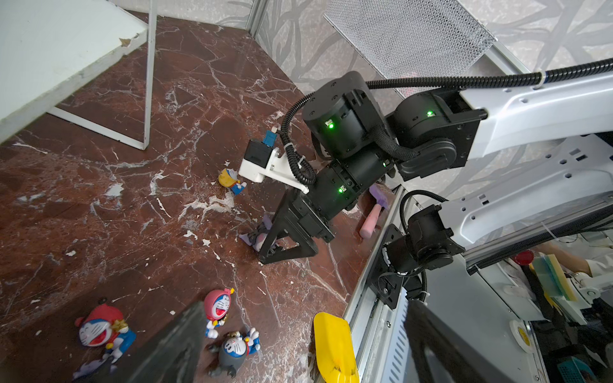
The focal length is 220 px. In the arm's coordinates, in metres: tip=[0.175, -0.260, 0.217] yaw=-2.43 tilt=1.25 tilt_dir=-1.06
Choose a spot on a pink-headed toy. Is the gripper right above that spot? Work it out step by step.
Pink-headed toy: pixel (218, 299)
Going straight down, the gripper lands at: (201, 364)
Gap right in the image ≈ -0.003 m
Gap up in the image ≈ 0.052 m
Image right, in the arm's axes = (cos(yaw), sin(yaw)) = (cos(-2.43), sin(-2.43)) = (-0.757, -0.653)
Image up, in the arm's axes = (-sin(yaw), cos(yaw)) = (0.653, -0.757)
Move = gap right × image right + gap up × image up = -0.003 × (-0.757, -0.653) + 0.052 × (0.653, -0.757) = (0.036, -0.037) m
Goal = tip + move = (0.175, -0.260) + (0.036, -0.037) = (0.211, -0.297) m
Distance to move = √(0.036² + (-0.037)²) = 0.052 m
Lined up (within 0.02 m)? 0.052 ≥ 0.02, so no
